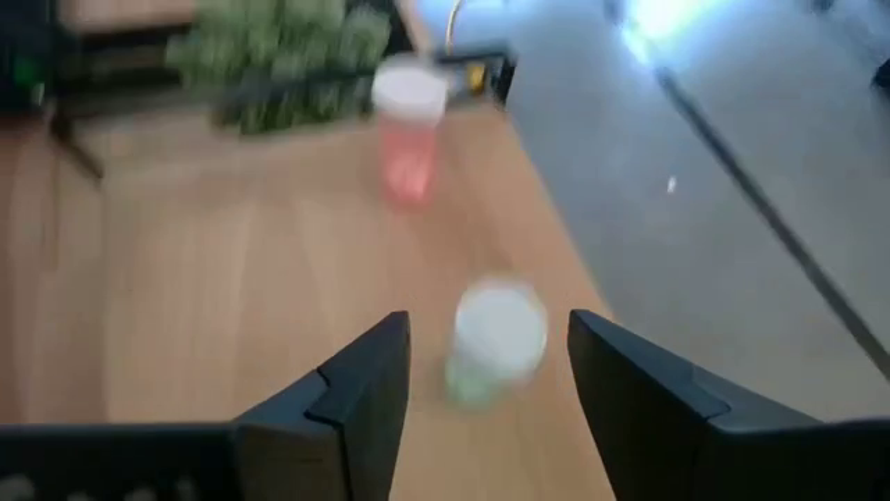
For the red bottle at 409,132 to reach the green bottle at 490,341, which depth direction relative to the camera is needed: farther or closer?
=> closer
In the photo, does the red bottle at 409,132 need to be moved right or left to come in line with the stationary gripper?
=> right
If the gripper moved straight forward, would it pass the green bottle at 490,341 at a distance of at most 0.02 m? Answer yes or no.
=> Yes.
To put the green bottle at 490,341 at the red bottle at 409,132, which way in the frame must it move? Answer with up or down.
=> up
